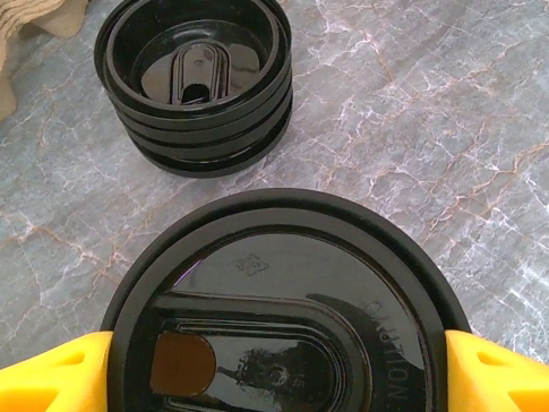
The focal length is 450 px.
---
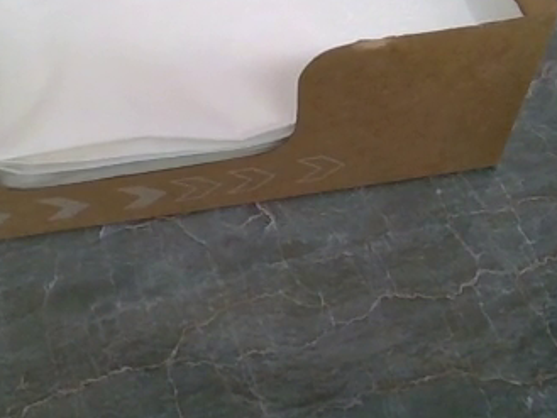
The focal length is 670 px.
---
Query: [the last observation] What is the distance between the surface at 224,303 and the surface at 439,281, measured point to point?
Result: 5.7 cm
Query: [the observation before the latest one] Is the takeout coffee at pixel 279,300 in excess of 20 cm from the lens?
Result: No
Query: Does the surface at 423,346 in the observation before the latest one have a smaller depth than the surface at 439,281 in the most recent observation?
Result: Yes
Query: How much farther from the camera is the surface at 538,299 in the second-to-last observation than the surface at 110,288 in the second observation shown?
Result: 2.8 cm
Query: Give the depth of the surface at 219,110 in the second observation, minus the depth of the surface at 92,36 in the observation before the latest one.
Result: -11.8 cm
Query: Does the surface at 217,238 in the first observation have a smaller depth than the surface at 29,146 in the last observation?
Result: Yes
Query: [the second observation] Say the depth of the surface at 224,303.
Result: 17.7 cm
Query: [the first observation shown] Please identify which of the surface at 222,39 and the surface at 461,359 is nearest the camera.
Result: The surface at 461,359
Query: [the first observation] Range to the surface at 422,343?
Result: 9.4 cm
